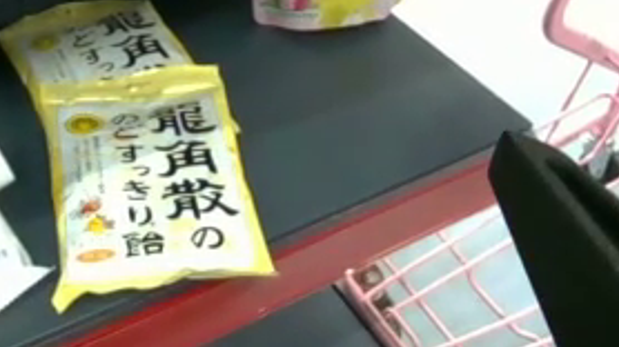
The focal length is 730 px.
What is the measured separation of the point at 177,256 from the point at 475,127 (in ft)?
0.87

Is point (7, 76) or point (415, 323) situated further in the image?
point (415, 323)

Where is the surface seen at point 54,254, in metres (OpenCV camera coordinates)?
(-0.154, 0.050, 0.424)

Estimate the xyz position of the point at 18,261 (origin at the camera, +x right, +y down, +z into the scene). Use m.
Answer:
(-0.171, 0.053, 0.407)

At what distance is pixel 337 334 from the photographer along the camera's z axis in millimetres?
881

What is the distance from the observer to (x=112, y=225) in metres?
0.43

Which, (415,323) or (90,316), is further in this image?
(415,323)

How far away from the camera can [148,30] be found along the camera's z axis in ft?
1.89

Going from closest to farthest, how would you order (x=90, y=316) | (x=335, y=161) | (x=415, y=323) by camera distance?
(x=90, y=316) < (x=335, y=161) < (x=415, y=323)

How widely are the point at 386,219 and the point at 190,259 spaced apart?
15.6 cm

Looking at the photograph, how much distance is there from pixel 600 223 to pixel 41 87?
46.5 cm

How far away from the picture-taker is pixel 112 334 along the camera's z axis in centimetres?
41.2

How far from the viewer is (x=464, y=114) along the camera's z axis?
0.59 meters

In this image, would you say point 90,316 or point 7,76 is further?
point 7,76

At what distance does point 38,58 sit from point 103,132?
0.10 meters

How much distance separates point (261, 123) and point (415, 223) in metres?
0.13

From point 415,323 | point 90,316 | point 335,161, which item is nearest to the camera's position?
point 90,316

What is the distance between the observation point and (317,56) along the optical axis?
0.61 meters

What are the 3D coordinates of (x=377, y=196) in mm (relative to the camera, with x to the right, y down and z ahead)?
(43, 17, 515)

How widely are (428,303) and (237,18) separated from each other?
0.56 m

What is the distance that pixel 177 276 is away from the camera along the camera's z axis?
42.0cm

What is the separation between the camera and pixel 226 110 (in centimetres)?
52.1

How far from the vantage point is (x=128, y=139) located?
0.48 metres
